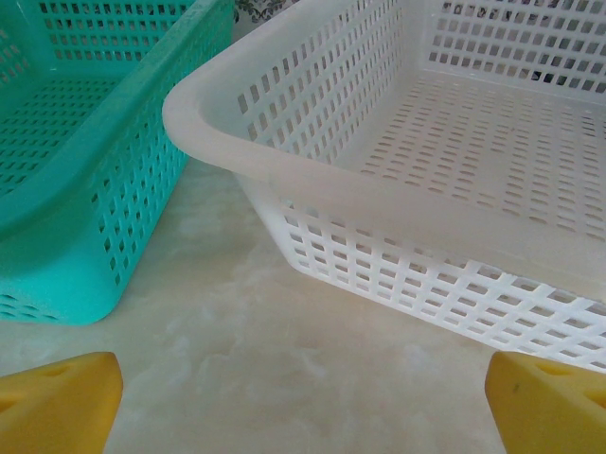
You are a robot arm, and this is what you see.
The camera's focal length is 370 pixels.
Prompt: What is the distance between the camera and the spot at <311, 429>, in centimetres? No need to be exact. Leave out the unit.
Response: 16

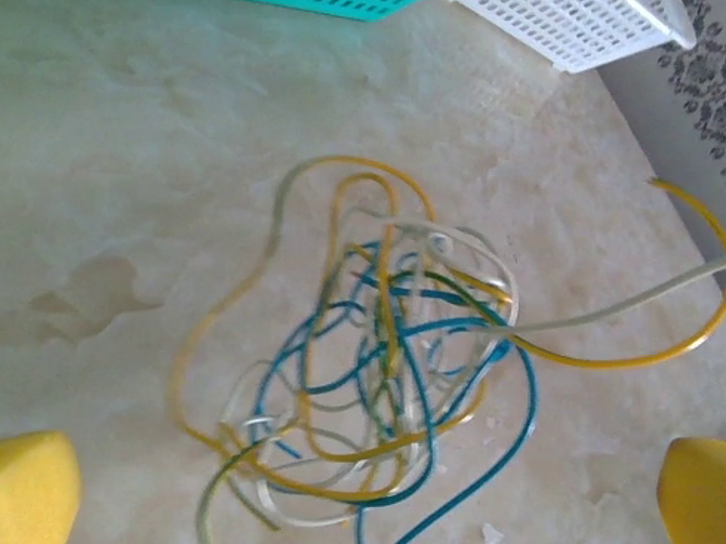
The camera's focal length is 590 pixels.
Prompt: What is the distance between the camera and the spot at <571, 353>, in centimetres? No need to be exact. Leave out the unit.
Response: 39

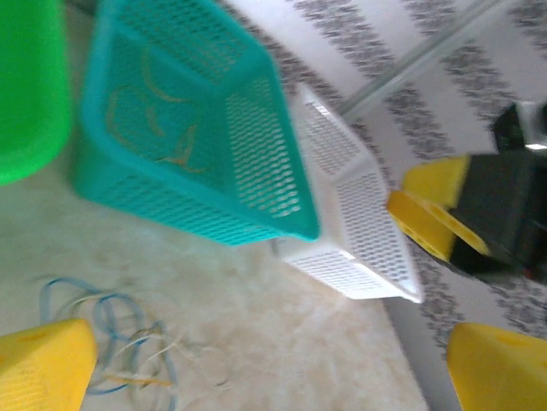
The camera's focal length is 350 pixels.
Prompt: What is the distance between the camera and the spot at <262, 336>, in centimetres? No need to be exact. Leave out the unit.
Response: 39

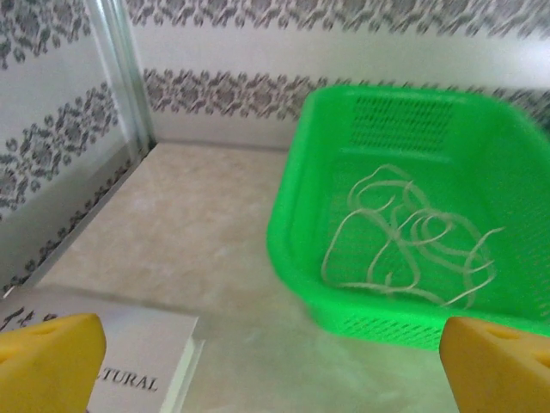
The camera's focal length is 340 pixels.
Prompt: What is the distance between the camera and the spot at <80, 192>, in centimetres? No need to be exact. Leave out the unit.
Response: 48

